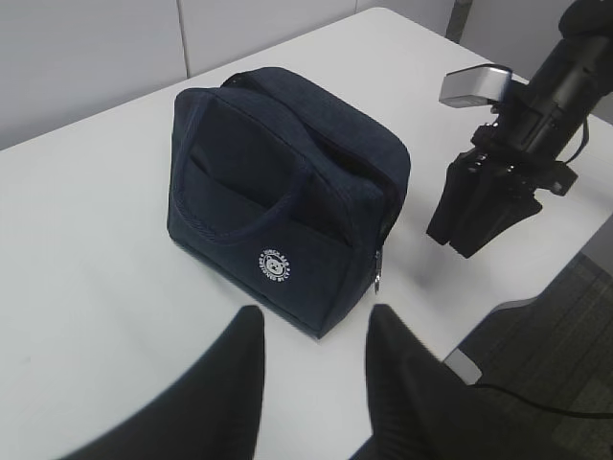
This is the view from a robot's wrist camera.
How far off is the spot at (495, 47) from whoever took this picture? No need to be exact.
I'd say 130 cm.
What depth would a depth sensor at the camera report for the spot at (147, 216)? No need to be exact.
About 58 cm from the camera.
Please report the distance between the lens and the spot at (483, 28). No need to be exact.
Estimated at 131 cm.
